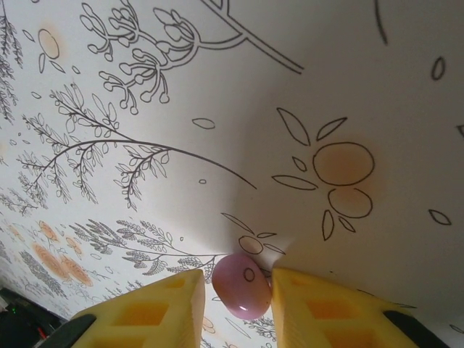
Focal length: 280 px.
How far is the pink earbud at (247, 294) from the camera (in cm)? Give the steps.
Actual span ~ 2.3 cm
Edge pixels: (221, 259), (263, 315)
Apparent span = sqrt((263 - 221)**2 + (315 - 259)**2) = 70 px
Depth = focal length * actual span / apparent span = 280 * 2.3 / 70 = 9.2 cm
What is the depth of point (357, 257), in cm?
7.2
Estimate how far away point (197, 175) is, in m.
0.09
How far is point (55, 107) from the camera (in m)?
0.10
